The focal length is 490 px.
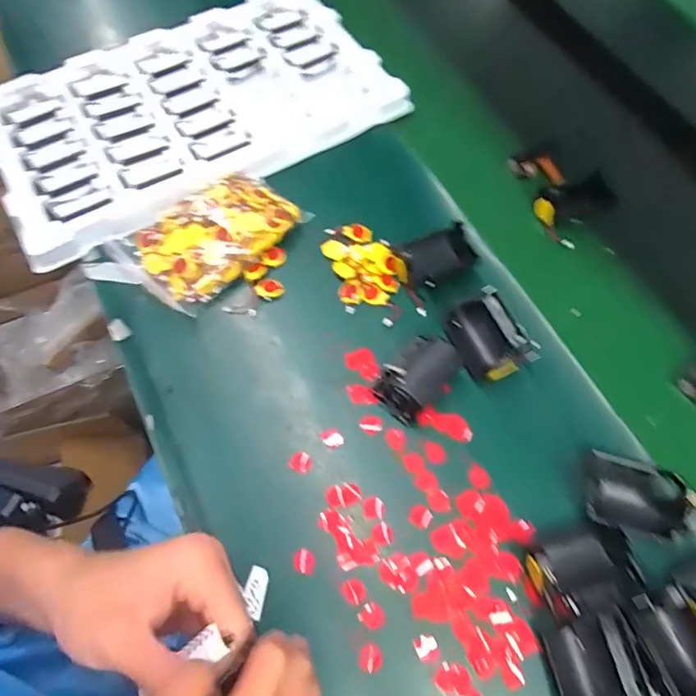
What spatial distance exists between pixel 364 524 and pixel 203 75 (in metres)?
0.512

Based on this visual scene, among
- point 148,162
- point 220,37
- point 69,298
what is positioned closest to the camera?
point 148,162

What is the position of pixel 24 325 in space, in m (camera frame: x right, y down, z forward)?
(-0.611, -0.043, 0.917)

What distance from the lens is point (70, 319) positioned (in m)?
0.878

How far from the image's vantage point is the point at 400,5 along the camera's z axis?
0.773 metres

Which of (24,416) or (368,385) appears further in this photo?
(24,416)

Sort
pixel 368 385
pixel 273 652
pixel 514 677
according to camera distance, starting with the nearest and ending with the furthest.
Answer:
pixel 273 652 < pixel 514 677 < pixel 368 385

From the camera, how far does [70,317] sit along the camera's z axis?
2.886 feet

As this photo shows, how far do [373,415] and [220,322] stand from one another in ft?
0.541

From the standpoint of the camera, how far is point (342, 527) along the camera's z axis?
1.245 feet

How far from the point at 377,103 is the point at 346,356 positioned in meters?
0.298

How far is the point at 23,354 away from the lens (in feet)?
2.764

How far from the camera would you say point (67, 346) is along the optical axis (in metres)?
0.858

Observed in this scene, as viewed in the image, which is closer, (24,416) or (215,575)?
(215,575)

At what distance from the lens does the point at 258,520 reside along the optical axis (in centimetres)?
37.9

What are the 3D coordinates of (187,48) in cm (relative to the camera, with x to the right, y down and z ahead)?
(-18.8, -35.2, 57.0)

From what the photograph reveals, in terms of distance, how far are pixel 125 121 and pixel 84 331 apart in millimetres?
468

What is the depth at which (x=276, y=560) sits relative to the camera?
36.9 centimetres

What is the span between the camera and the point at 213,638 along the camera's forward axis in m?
0.243

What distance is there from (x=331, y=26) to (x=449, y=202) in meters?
0.258

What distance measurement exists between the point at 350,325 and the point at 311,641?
0.254 m

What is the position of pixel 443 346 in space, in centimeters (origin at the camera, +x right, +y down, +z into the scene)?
(7.8, -0.1, 39.9)

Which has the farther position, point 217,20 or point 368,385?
point 217,20
